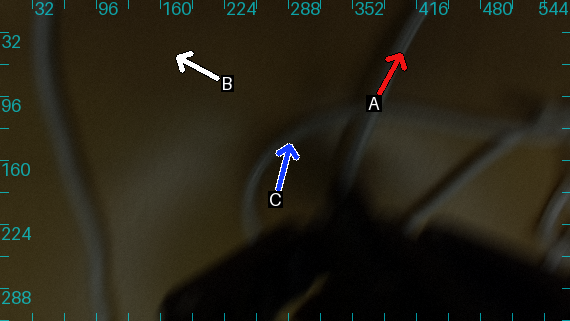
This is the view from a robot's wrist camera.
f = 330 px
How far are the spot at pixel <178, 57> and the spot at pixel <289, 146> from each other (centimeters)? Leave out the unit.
6.6
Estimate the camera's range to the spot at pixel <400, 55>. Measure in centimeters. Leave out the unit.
15.2
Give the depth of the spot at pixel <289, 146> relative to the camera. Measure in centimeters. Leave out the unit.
16.3
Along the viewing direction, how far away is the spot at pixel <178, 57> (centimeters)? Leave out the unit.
14.8
